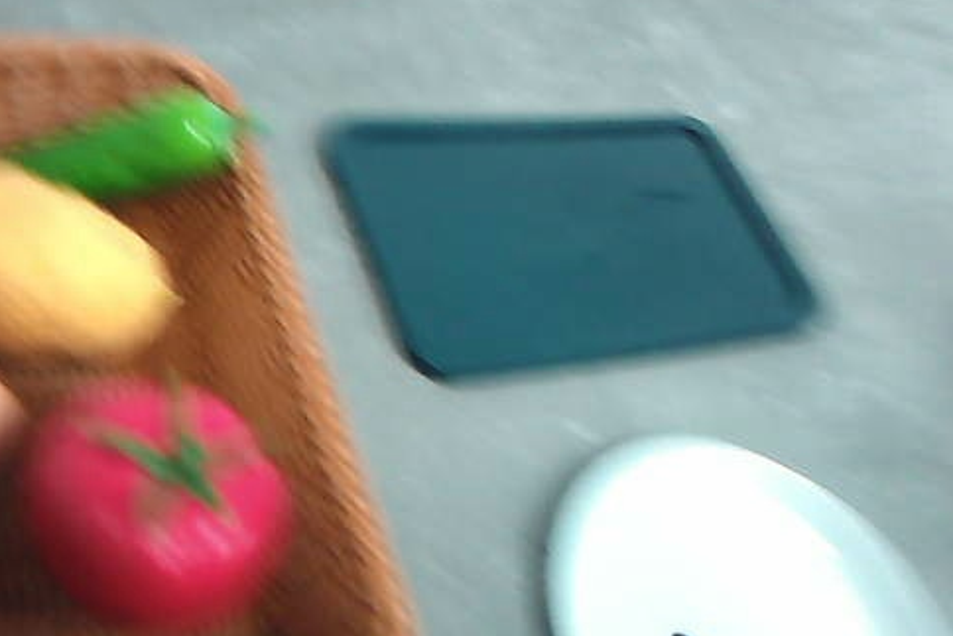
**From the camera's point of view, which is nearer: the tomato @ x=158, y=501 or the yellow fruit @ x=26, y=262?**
It looks like the tomato is nearer.

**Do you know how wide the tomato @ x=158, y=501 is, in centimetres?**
Just about 8.2cm.

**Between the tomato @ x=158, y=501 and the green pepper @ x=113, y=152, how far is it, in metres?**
That's roughly 0.165m.

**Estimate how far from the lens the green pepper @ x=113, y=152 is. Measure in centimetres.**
The camera is 35.8cm from the green pepper @ x=113, y=152.

